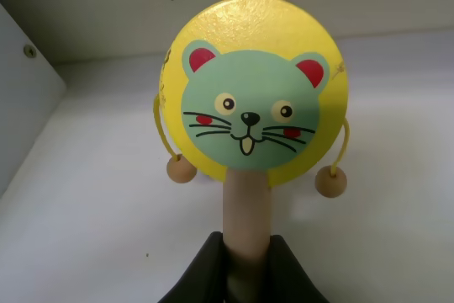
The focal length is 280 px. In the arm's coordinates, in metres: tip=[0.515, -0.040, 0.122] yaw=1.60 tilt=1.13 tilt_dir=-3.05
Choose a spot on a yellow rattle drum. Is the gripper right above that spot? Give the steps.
Yellow rattle drum: pixel (251, 106)
Going straight down, the gripper lands at: (249, 238)
Error right in the image: about 0.006 m
Error up in the image: about 0.020 m
Image right, in the arm's axes = (cos(yaw), sin(yaw)) = (cos(1.60), sin(1.60)) = (-0.029, 1.000)
Image up, in the arm's axes = (-sin(yaw), cos(yaw)) = (-1.000, -0.029)
Move = error right * image right + error up * image up = 0.006 * (-0.029, 1.000) + 0.020 * (-1.000, -0.029) = (-0.020, 0.005) m
New position = tip + move = (0.515, -0.040) + (-0.020, 0.005) = (0.495, -0.035) m
Distance to move = sqrt((-0.020)^2 + 0.005^2) = 0.021 m
Lined up (within 0.02 m)? 0.021 >= 0.02, so no
